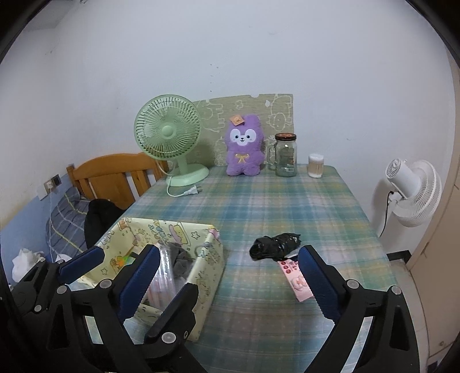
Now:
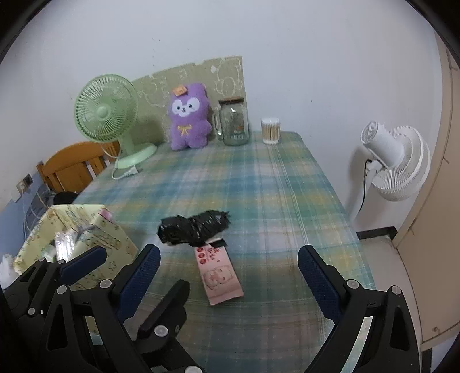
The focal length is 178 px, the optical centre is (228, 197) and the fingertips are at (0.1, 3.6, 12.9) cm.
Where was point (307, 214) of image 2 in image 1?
[352, 237]
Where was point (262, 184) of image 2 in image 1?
[317, 213]
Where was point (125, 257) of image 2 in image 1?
[220, 270]
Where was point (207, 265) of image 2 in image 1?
[292, 274]
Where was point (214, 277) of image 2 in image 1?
[299, 282]
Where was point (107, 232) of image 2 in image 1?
[215, 249]
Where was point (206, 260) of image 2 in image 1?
[290, 270]
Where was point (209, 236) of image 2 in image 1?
[288, 253]
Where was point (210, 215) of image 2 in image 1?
[290, 236]
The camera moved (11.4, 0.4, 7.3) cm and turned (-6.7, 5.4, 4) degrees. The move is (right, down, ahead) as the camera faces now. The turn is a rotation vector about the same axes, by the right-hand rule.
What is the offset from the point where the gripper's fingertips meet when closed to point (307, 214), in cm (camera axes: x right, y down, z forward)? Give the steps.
Same point in image 1: (352, 237)
Lens distortion: too large to triangulate
Depth ≈ 26.5 cm
Right of the camera ≈ 12.6 cm
Down from the camera ≈ 2.7 cm
From the fingertips = (right, down, depth) - fingertips = (12.6, 2.7, 26.5) - (0.1, 3.6, 12.9) = (12.5, -0.9, 13.6) cm
Would closing now pinch that exact spot? no
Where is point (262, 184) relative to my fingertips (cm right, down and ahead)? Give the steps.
Same point in image 1: (317, 213)
Lens distortion: too large to triangulate
Depth ≈ 34.3 cm
Right of the camera = (x - centre x) * depth / focal length = (262 - 228) * 34.3 / 178 = 6.6 cm
Down from the camera = (y - centre y) * depth / focal length = (184 - 197) * 34.3 / 178 = -2.5 cm
From the fingertips = (right, down, depth) - fingertips = (6.6, -2.5, 34.3) - (0.1, 3.6, 12.9) = (6.5, -6.1, 21.4) cm
Would closing now pinch that exact spot? no
